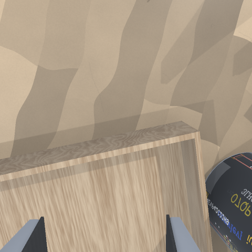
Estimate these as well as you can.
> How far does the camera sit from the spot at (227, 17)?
~18.6 centimetres
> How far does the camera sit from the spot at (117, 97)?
~18.6 centimetres
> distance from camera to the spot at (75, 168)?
~18.9 centimetres
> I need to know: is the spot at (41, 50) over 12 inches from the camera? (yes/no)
No
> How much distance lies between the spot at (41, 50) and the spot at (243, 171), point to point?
~14.5 centimetres
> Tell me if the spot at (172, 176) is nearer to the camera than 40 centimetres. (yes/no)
Yes
